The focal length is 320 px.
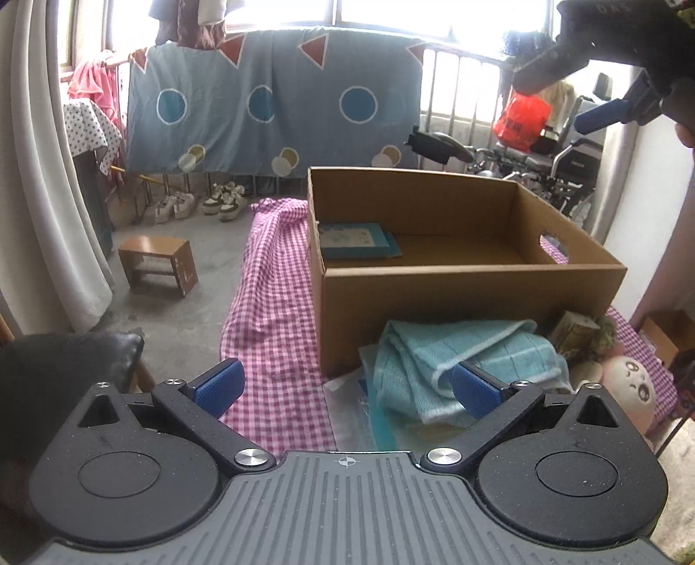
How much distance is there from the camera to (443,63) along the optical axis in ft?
4.729

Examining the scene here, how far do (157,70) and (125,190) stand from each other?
2.464 feet

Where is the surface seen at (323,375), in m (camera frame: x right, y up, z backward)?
(-0.023, -0.082, -0.289)

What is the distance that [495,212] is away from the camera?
51.2cm

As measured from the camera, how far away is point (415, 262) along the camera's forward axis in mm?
455

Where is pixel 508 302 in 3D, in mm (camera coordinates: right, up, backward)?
(144, -15, -270)

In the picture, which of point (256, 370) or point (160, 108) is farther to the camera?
point (160, 108)

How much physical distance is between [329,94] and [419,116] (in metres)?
0.502

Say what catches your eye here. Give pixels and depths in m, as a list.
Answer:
- wheelchair (556,165): 1.032 m
- small wooden stool (159,270): 1.050 m
- blue patterned sheet (274,109): 1.500 m
- folded light-teal towel (484,343): 0.214 m
- open cardboard box (469,291): 0.255 m
- flat teal packet (359,241): 0.449 m

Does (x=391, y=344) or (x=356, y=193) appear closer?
(x=391, y=344)

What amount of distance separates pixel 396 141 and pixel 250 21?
1.114m

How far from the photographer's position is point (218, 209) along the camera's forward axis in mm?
1602

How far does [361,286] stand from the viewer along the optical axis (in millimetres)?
235

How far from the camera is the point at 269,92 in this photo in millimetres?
1438

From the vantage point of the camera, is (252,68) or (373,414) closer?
(373,414)

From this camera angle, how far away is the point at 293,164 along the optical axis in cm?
169.9

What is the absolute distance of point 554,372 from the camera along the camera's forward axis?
196 millimetres

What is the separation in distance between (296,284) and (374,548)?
1.210 feet
